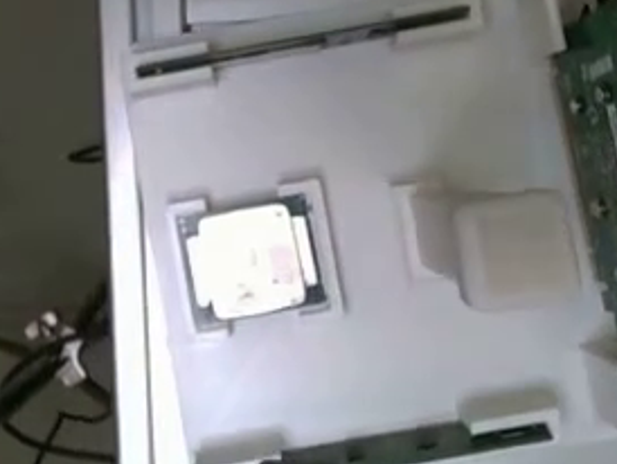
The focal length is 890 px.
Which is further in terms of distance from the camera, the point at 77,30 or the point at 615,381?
the point at 77,30

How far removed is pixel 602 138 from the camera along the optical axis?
336 millimetres

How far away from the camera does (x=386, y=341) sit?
376mm

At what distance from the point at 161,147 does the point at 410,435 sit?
157 mm

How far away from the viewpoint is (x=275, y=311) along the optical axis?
365mm

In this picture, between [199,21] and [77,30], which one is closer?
[199,21]

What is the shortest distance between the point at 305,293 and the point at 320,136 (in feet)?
0.217

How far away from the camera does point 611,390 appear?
1.175 ft

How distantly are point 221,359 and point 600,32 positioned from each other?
0.196 m

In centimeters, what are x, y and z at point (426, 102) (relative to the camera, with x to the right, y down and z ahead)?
(4.9, -5.5, 37.3)

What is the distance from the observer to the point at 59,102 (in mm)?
1196

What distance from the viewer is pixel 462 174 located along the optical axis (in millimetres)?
375

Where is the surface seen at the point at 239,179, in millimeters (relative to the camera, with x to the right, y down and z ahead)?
(-29, -23, 373)

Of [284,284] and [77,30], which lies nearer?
[284,284]

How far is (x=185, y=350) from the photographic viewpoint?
0.375 metres

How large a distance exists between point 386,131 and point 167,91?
0.093 metres

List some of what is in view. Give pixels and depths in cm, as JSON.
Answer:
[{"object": "white holder tray", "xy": [419, 145], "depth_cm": 37.4}, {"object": "square silver processor chip", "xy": [257, 266], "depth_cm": 36.1}]

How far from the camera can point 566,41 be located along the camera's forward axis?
1.146 feet
